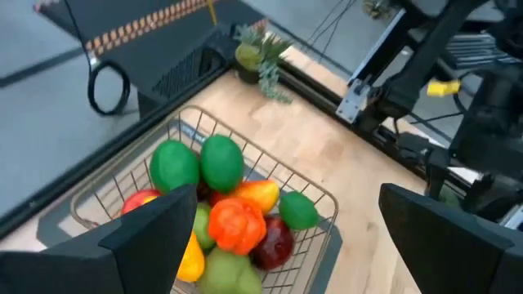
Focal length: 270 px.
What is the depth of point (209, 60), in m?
0.660
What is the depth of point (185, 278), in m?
0.315
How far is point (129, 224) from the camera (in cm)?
7.0
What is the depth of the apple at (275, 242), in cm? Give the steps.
Physical span ≈ 7.4 cm
Edges: (264, 269), (284, 222)
Apparent span = √((284 - 264)² + (269 - 222)²) = 51 px
Depth = focal length · physical span / apparent span = 270 · 7.4 / 51 = 39.2 cm
